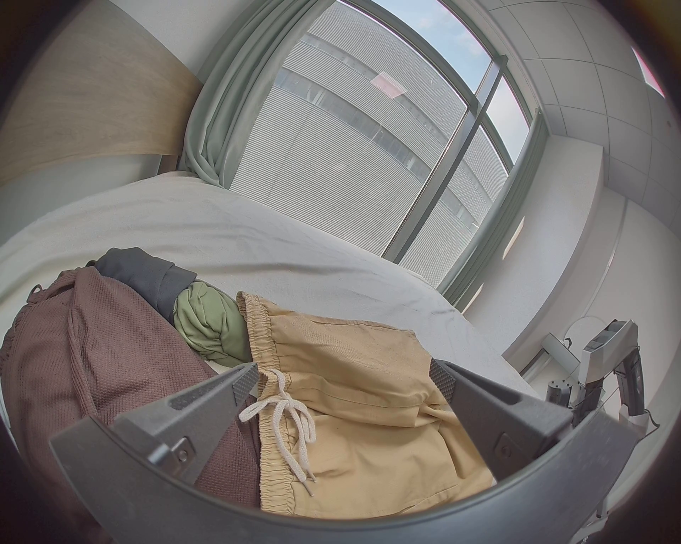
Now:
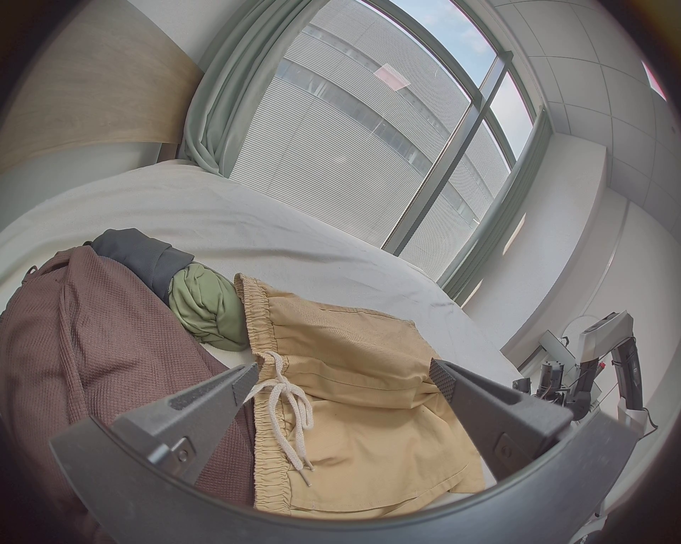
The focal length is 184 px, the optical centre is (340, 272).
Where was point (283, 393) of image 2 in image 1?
[286, 409]
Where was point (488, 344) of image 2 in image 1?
[490, 349]
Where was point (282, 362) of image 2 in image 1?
[285, 379]
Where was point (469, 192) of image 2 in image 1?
[468, 197]
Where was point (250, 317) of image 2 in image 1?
[253, 336]
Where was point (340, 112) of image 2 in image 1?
[338, 121]
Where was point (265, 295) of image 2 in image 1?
[267, 314]
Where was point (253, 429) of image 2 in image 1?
[258, 443]
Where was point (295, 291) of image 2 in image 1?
[297, 305]
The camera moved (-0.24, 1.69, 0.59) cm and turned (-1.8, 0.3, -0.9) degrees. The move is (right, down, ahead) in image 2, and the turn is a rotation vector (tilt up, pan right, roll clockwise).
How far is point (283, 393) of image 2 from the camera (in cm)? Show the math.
In image 1: (286, 409)
Lens distortion: too large to triangulate
Depth by eye ≈ 16.1 cm
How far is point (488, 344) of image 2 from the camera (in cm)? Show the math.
In image 1: (490, 349)
Lens distortion: too large to triangulate
Depth by eye ≈ 78.5 cm
